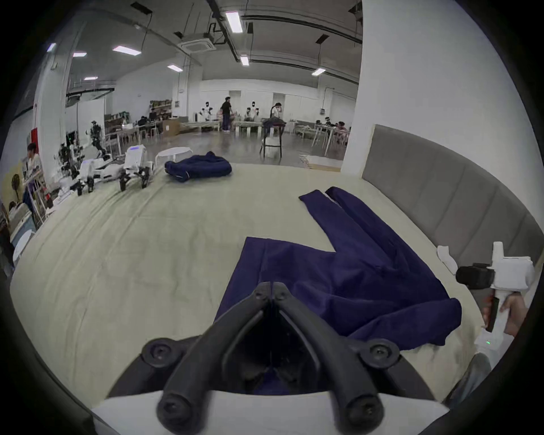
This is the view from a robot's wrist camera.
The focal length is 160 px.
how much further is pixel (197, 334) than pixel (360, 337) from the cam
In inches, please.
around 1.4 inches

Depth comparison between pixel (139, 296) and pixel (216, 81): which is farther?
pixel (216, 81)

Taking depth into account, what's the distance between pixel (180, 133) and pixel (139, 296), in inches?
around 327.3 inches

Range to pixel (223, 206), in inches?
around 19.1 inches

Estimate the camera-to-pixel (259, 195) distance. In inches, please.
around 22.4 inches

